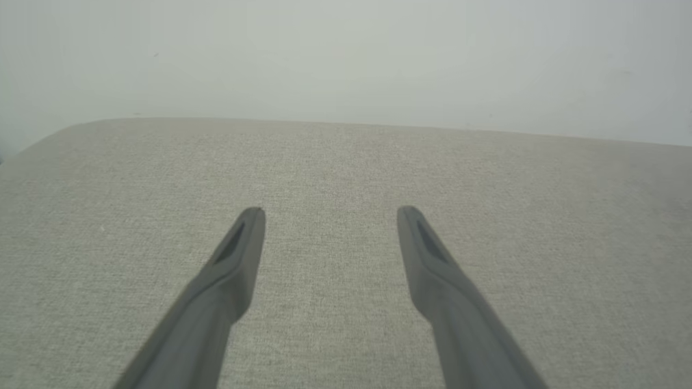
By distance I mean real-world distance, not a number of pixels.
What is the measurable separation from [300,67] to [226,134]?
0.238 m

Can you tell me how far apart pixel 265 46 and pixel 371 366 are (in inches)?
21.32

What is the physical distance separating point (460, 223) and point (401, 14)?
0.417 m

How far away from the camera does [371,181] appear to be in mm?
331

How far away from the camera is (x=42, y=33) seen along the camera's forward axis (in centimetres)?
54.8

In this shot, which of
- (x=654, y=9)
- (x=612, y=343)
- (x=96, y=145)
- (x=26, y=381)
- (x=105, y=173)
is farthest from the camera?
(x=654, y=9)

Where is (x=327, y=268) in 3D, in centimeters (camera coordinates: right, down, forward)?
(-1.3, 5.2, 23.8)

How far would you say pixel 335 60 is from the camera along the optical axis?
585mm

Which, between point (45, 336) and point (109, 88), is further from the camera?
point (109, 88)

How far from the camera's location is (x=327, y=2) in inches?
21.12

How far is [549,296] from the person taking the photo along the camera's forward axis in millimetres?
231

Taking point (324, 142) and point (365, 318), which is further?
point (324, 142)

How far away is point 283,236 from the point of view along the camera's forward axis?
0.261 metres

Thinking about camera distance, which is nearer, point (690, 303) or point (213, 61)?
point (690, 303)

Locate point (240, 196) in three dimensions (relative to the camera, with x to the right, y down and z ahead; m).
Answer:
(-0.094, 0.001, 0.300)

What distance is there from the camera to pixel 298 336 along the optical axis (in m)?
0.197

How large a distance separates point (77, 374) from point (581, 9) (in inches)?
30.70

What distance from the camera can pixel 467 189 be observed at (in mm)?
328

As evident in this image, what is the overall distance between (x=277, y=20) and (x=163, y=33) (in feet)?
0.646

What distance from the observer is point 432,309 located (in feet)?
0.253

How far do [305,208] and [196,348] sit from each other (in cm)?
22.8

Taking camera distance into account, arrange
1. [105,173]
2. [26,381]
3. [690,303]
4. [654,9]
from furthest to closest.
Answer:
[654,9], [105,173], [690,303], [26,381]

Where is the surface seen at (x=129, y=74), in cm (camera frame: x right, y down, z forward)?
(-39.1, -21.7, 58.9)
